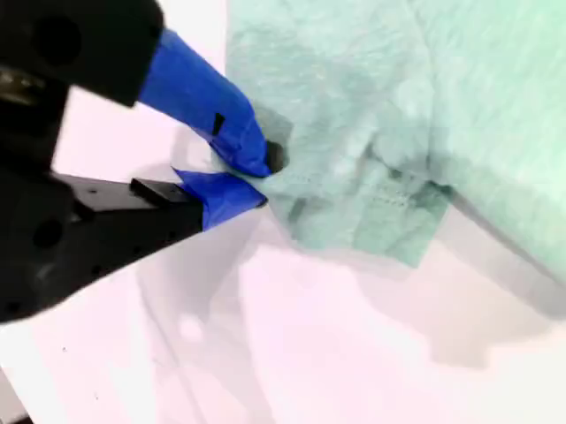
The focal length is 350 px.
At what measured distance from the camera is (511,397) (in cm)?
7.2

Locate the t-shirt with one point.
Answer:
(354,202)

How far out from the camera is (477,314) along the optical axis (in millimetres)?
72
